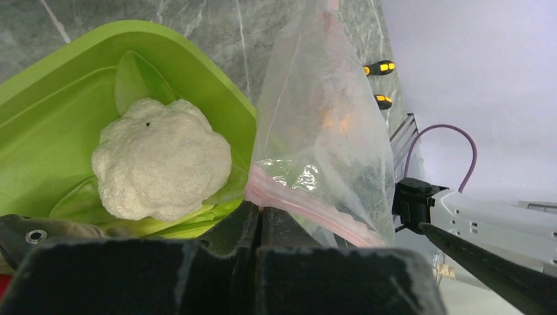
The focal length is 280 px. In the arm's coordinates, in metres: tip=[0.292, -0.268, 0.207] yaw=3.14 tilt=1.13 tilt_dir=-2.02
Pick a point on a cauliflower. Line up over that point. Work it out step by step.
Cauliflower: pixel (163, 157)
Spot straight below the gripper: (266, 192)
Gap right in the picture ≈ -0.014 m
Gap up in the picture ≈ 0.023 m
Picture right, in the arm's axes = (cos(yaw), sin(yaw)) = (cos(3.14), sin(3.14)) = (-1.000, 0.002)
Picture up, in the arm's axes = (-sin(yaw), cos(yaw)) = (-0.002, -1.000)
Move = gap right * picture right + gap up * picture up = -0.014 * (-1.000, 0.002) + 0.023 * (-0.002, -1.000) = (0.014, -0.023) m
Goal = tip + move = (0.292, -0.268) + (0.014, -0.023) = (0.306, -0.291) m
Distance to move = sqrt(0.014^2 + (-0.023)^2) = 0.027 m
Lined up before the move (within 0.02 m)? 0.027 >= 0.02, so no
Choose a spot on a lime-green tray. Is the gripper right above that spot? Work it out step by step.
Lime-green tray: pixel (56, 98)
Spot straight below the gripper: (266, 192)
Gap right in the picture ≈ -0.078 m
Gap up in the picture ≈ 0.070 m
Picture right, in the arm's axes = (cos(yaw), sin(yaw)) = (cos(3.14), sin(3.14)) = (-1.000, 0.002)
Picture up, in the arm's axes = (-sin(yaw), cos(yaw)) = (-0.002, -1.000)
Move = gap right * picture right + gap up * picture up = -0.078 * (-1.000, 0.002) + 0.070 * (-0.002, -1.000) = (0.078, -0.070) m
Goal = tip + move = (0.292, -0.268) + (0.078, -0.070) = (0.370, -0.338) m
Distance to move = sqrt(0.078^2 + (-0.070)^2) = 0.105 m
Lined up (within 0.02 m)? 0.105 >= 0.02, so no
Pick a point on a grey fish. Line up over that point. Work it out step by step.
Grey fish: pixel (25, 231)
Spot straight below the gripper: (266, 192)
Gap right in the picture ≈ -0.092 m
Gap up in the picture ≈ -0.027 m
Picture right, in the arm's axes = (cos(yaw), sin(yaw)) = (cos(3.14), sin(3.14)) = (-1.000, 0.002)
Picture up, in the arm's axes = (-sin(yaw), cos(yaw)) = (-0.002, -1.000)
Move = gap right * picture right + gap up * picture up = -0.092 * (-1.000, 0.002) + (-0.027) * (-0.002, -1.000) = (0.092, 0.027) m
Goal = tip + move = (0.292, -0.268) + (0.092, 0.027) = (0.384, -0.241) m
Distance to move = sqrt(0.092^2 + 0.027^2) = 0.096 m
Lined up before the move (within 0.02 m)? 0.096 >= 0.02, so no
